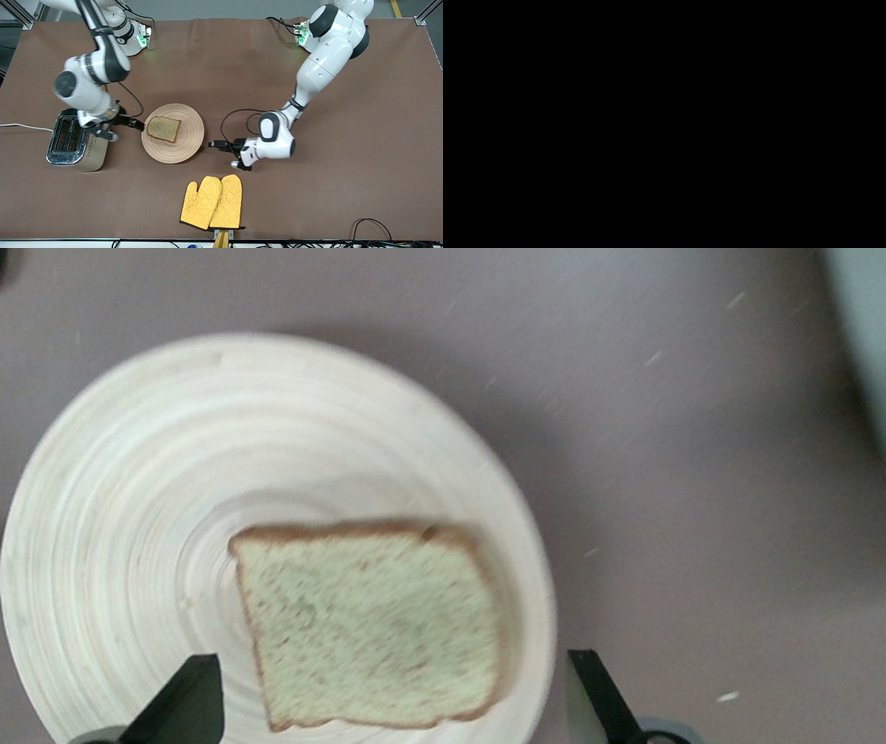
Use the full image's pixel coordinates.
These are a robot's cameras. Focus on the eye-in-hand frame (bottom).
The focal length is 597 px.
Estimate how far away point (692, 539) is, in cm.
31.4
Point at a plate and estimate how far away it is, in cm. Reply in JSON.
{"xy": [154, 509], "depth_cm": 33.4}
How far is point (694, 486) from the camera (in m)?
0.309
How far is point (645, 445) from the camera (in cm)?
30.9
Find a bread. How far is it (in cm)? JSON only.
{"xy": [369, 623], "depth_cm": 31.1}
